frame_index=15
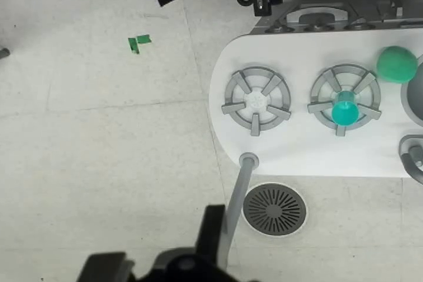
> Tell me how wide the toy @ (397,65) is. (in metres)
0.072 m
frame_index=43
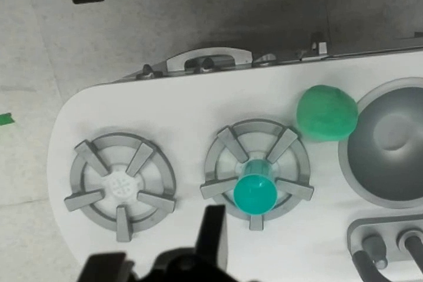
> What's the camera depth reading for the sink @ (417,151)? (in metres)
0.550 m
